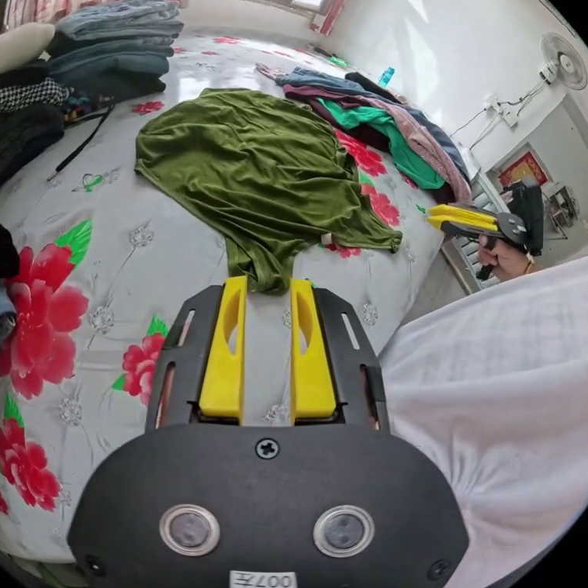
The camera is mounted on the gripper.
Question: Locate the flowered bed and estimate the distance from the camera (mm). (Use unknown if it's out of view.)
Answer: [153, 265], 228 millimetres

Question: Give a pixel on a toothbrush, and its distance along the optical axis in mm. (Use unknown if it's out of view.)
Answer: unknown

Question: Say the depth of point [175, 344].
Answer: 76 millimetres.

Question: farther from camera: point [424, 265] or point [143, 402]?
Answer: Point [424, 265].

